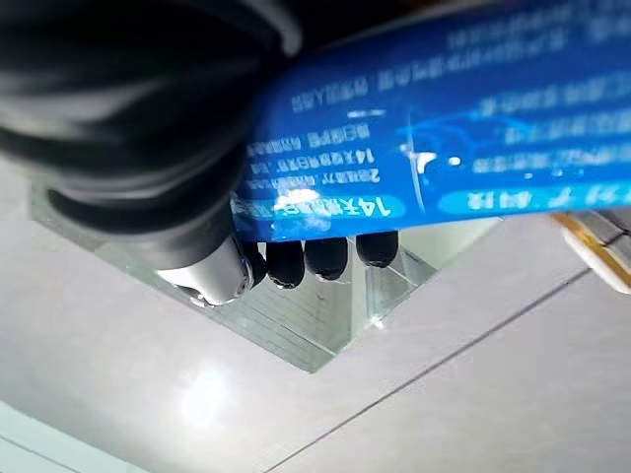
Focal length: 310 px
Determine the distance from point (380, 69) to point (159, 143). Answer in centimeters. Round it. 5
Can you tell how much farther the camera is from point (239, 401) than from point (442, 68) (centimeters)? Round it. 79
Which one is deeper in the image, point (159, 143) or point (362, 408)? point (362, 408)
